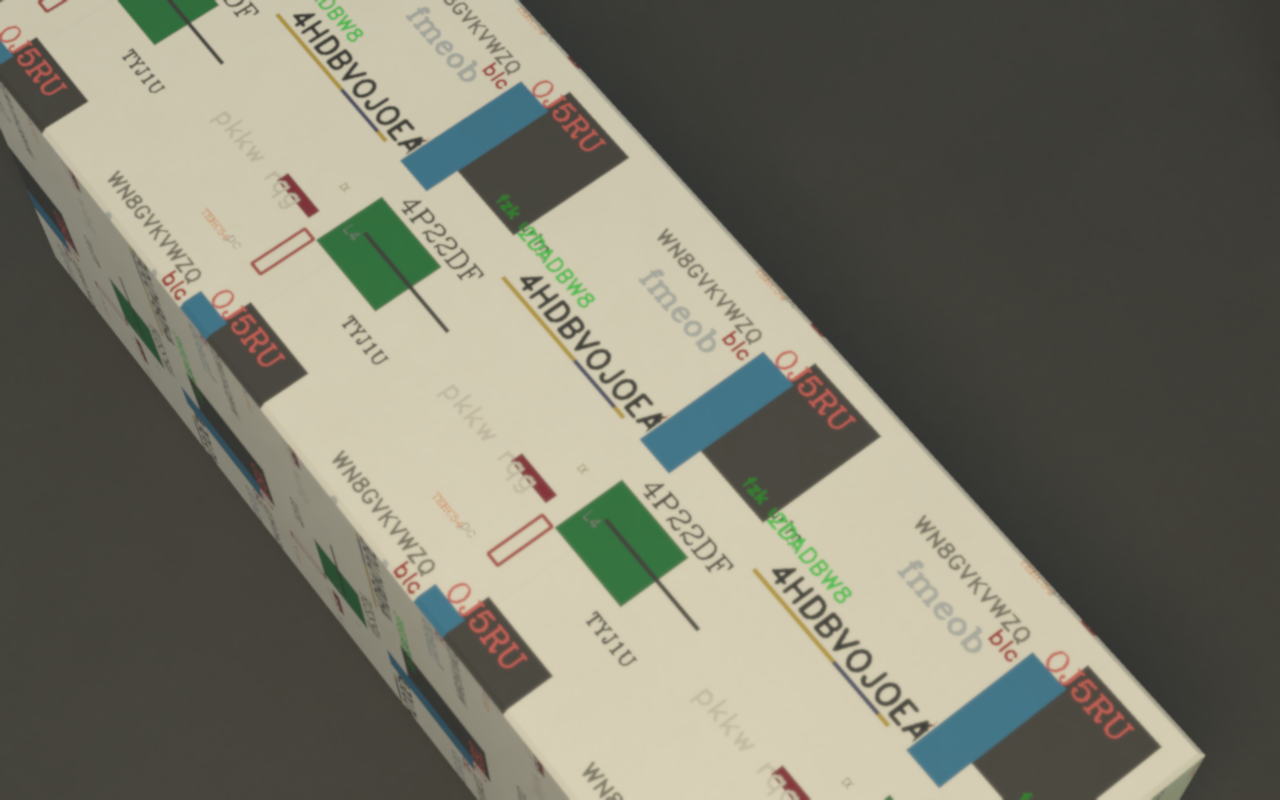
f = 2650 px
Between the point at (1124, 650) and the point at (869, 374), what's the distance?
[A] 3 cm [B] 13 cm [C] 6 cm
[C]
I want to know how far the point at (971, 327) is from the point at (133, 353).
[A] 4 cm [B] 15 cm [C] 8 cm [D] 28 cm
[B]
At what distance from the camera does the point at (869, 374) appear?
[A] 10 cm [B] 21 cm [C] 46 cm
[C]
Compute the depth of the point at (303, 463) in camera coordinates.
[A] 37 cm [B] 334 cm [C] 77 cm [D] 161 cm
[A]
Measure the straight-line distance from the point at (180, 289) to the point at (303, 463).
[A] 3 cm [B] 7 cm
[A]
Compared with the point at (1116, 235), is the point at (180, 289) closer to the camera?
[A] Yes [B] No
[A]
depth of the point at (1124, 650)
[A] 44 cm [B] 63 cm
[A]
